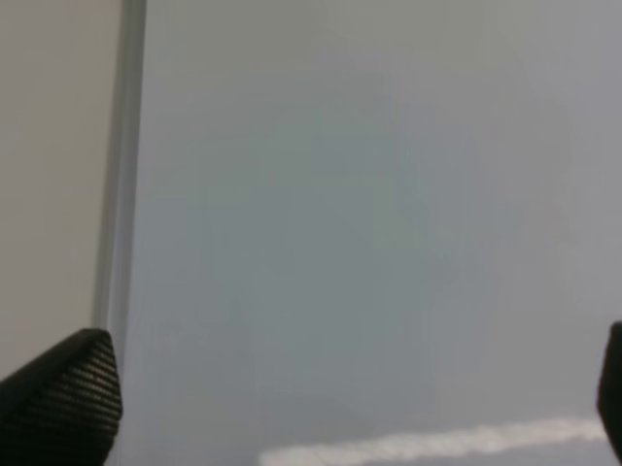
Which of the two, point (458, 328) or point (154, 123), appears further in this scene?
point (154, 123)

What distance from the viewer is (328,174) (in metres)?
0.456

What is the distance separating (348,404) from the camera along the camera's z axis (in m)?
0.396

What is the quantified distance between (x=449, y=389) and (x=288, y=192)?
0.599 feet

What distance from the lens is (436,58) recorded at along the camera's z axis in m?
0.490

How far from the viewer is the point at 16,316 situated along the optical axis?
0.418 metres

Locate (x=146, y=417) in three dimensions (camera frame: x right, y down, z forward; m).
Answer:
(-0.108, 0.125, 0.394)

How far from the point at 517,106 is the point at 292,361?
266mm

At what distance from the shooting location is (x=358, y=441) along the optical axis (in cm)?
38.8

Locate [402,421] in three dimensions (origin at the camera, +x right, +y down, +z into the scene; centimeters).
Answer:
(6.1, 12.7, 39.2)

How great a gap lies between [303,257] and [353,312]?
0.176 ft

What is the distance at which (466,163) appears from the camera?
17.91 inches

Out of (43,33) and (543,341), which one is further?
(43,33)

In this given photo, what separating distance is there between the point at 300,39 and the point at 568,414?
0.352 m

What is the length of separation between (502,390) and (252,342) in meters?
0.172

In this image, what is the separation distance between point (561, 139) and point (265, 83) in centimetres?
23.7

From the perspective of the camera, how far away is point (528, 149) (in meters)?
0.458

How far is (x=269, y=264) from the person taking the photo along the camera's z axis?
0.431 metres

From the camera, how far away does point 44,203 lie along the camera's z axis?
1.465ft

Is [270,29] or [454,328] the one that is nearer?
[454,328]

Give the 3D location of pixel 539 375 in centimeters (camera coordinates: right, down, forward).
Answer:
(15.5, 9.8, 40.1)
